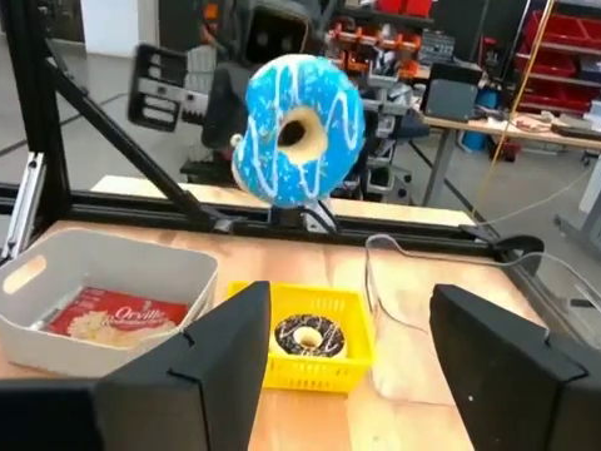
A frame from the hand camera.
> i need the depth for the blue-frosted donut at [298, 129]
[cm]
19.4 cm
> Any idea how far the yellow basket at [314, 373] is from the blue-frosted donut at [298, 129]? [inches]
10.5 in
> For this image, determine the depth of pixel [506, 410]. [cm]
7.1 cm
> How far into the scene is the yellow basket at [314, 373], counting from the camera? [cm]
38.2 cm
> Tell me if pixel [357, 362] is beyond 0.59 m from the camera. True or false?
False
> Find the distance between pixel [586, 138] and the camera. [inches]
86.1 in
